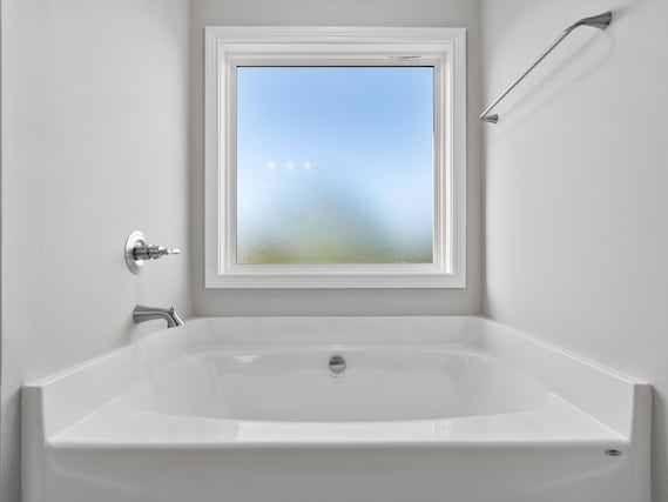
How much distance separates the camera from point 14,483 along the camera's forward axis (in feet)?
2.83

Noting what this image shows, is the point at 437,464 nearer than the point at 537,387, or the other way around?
the point at 437,464

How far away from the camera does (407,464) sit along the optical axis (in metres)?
0.83

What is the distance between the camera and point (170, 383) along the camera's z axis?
1.39m

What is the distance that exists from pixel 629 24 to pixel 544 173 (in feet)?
1.48

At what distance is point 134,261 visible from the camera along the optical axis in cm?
135

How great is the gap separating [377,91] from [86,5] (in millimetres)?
1228

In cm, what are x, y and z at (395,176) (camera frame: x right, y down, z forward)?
(27, -33, 205)

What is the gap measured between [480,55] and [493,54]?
0.16 m

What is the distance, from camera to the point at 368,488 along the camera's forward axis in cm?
83

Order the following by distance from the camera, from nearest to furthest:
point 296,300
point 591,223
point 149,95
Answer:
1. point 591,223
2. point 149,95
3. point 296,300

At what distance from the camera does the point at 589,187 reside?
1069 mm

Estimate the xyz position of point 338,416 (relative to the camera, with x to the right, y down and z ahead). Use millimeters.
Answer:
(17, 589, 1645)

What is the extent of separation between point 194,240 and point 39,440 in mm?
1097

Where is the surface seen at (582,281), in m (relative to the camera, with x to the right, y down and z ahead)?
(0.59, 0.07, 1.10)

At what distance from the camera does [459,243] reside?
188cm

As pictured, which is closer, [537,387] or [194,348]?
[537,387]

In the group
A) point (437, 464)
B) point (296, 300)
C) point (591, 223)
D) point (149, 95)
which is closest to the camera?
point (437, 464)

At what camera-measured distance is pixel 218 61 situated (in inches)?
74.5

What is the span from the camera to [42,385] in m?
0.90

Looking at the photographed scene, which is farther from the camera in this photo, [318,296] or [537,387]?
[318,296]

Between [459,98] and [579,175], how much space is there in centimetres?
89

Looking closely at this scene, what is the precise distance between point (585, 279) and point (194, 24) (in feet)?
5.67
